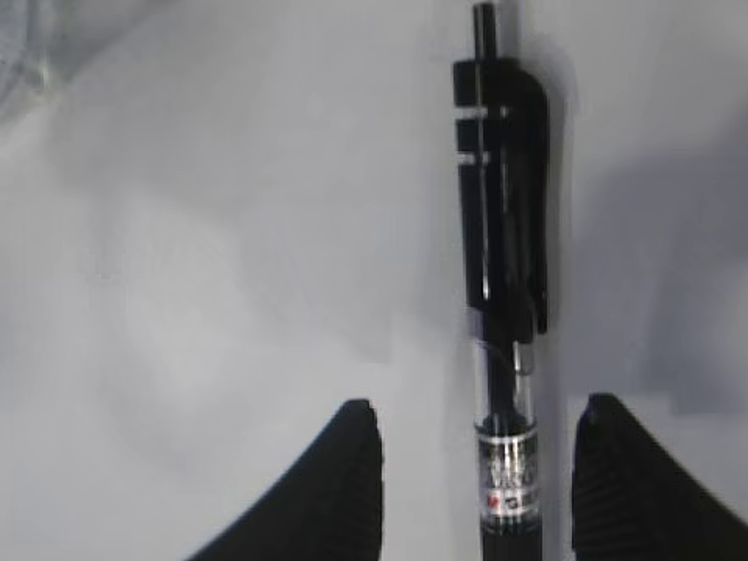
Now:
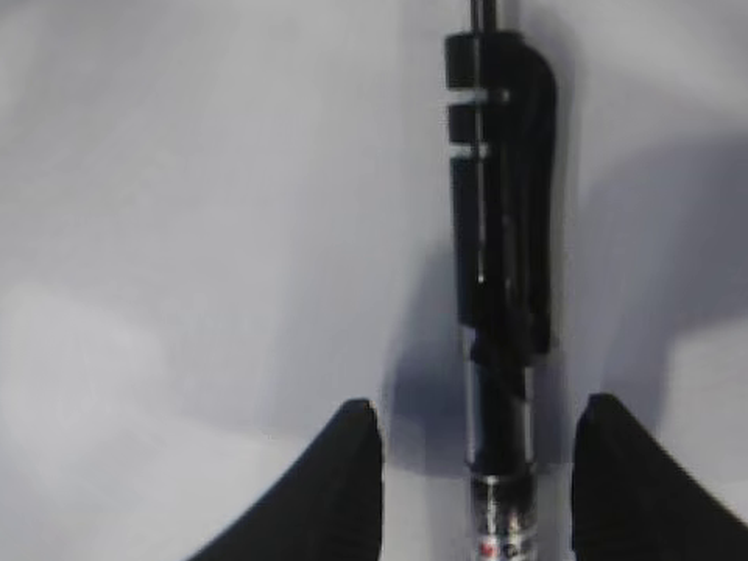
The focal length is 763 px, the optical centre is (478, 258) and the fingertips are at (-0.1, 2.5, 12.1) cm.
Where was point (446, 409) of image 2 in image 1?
[461, 374]
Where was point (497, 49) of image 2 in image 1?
[495, 73]
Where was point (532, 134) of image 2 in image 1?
[529, 144]
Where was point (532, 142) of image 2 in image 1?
[527, 151]
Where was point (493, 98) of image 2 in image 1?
[492, 114]
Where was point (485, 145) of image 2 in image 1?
[486, 154]
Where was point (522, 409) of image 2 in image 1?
[524, 381]
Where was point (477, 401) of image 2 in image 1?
[484, 374]
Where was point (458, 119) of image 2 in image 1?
[464, 132]
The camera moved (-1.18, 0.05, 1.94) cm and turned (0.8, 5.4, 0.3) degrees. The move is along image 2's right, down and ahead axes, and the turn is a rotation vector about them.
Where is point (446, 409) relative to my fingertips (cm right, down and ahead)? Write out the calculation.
Same point in image 1: (461, 374)
Lens distortion: small
With the camera's turn undone = (461, 374) rotated by (-0.8, -5.4, -0.3) degrees = (389, 386)
Parallax in x = 389 − 446 = -57 px
Pixels from centre = 389 − 478 = -89 px
Depth = (focal length × move right − pixels from centre × move ahead) / parallax = (763 × (-1.18) − (-89) × 1.94) / (-57) = (-900.34 − (-172.66)) / (-57) = -727.68 / (-57) = 12.8 cm
Right of the camera = (x − centre x) × depth / focal length = (446 − 478) × 12.8 / 763 = -0.5 cm
Down from the camera = (y − centre y) × depth / focal length = (409 − 258) × 12.8 / 763 = 2.5 cm
Offset = (right, down, depth) − fingertips = (-0.5, 2.5, 12.8) − (-0.1, 2.5, 12.1) = (-0.4, 0.0, 0.7) cm
Would the fingertips close on that exact spot? maybe
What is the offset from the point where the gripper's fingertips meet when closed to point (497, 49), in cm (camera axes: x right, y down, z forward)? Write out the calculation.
Same point in image 1: (495, 73)
Lens distortion: small
With the camera's turn undone = (495, 73) rotated by (-0.8, -5.4, -0.3) degrees = (422, 84)
Parallax in x = 422 − 497 = -75 px
Pixels from centre = 422 − 478 = -56 px
Depth = (focal length × move right − pixels from centre × move ahead) / parallax = (763 × (-1.18) − (-56) × 1.94) / (-75) = (-900.34 − (-108.64)) / (-75) = -791.7 / (-75) = 10.6 cm
Right of the camera = (x − centre x) × depth / focal length = (497 − 478) × 10.6 / 763 = 0.3 cm
Down from the camera = (y − centre y) × depth / focal length = (49 − 258) × 10.6 / 763 = -2.9 cm
Offset = (right, down, depth) − fingertips = (0.3, -2.9, 10.6) − (-0.1, 2.5, 12.1) = (0.4, -5.4, -1.5) cm
Would the fingertips close on that exact spot? no
